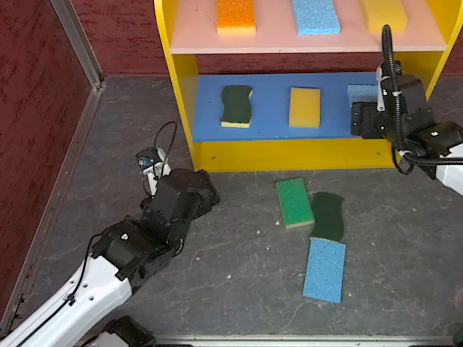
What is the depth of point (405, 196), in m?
0.99
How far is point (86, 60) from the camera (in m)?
1.20
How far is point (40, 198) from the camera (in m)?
1.01
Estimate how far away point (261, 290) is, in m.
0.86
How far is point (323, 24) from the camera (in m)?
0.74
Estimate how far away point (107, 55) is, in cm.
121.1
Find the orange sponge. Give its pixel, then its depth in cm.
(236, 13), 74.6 cm
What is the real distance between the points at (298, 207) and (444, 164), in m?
0.45
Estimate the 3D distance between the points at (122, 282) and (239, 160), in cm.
54.8
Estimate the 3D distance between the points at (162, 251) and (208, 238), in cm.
38.1
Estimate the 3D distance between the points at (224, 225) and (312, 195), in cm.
22.0
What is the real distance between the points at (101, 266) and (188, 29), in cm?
42.3
